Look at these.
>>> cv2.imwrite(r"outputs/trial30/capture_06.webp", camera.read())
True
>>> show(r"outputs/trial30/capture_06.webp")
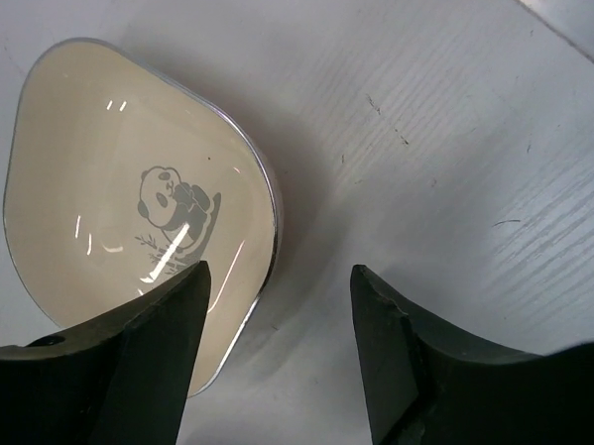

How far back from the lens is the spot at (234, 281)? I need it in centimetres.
18.3

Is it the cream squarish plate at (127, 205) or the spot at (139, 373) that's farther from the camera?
cream squarish plate at (127, 205)

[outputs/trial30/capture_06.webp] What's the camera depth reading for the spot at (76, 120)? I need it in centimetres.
18.2

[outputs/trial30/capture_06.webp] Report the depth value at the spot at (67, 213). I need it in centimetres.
20.4

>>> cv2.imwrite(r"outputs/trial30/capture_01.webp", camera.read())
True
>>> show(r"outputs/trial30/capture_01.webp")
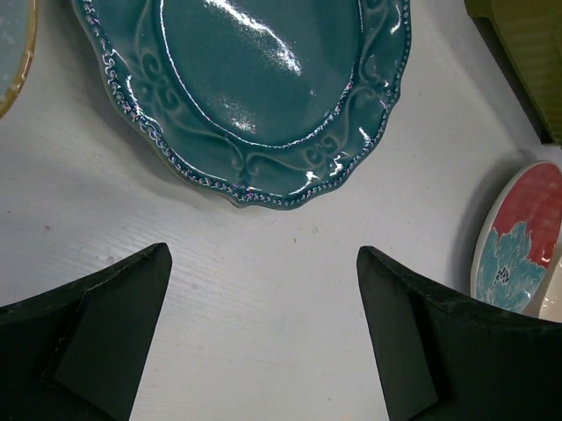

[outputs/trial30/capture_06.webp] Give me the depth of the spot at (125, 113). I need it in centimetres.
19.3

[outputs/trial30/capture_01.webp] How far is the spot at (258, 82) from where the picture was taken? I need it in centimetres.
20.2

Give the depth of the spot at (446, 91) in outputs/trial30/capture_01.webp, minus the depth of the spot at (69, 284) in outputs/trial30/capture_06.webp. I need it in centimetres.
10.0

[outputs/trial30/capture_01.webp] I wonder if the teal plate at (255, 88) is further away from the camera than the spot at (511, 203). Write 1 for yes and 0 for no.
0

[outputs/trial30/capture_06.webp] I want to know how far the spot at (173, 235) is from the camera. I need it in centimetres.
19.7

